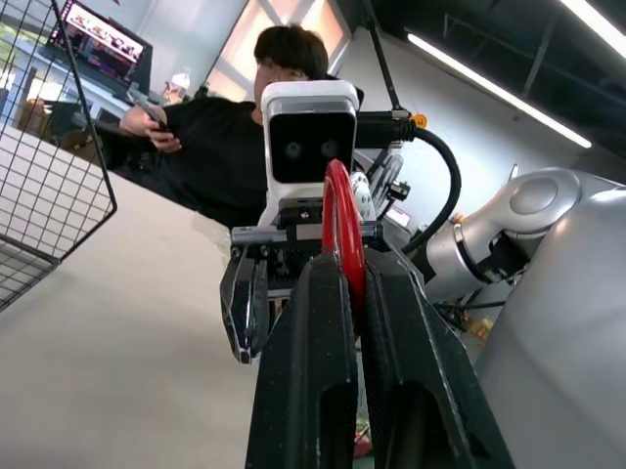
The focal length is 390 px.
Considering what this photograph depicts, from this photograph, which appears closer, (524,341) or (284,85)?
(284,85)

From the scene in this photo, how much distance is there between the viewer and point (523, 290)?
28.7 cm

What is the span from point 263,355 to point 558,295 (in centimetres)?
26.4

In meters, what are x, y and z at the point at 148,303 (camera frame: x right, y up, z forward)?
(-0.146, -0.059, 0.341)

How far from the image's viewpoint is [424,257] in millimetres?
375

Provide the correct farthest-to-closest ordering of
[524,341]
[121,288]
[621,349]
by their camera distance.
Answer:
[121,288], [524,341], [621,349]

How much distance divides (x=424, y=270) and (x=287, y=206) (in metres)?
0.229

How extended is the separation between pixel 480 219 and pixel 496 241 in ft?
0.082

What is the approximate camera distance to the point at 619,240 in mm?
254

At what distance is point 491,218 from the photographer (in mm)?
333

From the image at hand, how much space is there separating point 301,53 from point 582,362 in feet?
2.902

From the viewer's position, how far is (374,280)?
76mm

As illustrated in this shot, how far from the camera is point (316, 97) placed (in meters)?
0.166

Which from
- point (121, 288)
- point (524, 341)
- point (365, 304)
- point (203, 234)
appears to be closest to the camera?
point (365, 304)

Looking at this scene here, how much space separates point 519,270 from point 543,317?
0.073m

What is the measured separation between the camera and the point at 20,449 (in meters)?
0.184

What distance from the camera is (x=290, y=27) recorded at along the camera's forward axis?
0.925m

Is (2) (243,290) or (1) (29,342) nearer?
(2) (243,290)

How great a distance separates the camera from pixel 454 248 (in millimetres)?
352

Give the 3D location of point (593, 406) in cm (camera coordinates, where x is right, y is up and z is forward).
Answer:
(16.0, -9.7, 21.8)

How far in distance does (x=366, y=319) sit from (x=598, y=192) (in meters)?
0.307

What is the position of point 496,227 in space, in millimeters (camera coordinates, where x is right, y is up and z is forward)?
(157, 8, 329)

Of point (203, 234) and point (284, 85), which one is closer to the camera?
point (284, 85)
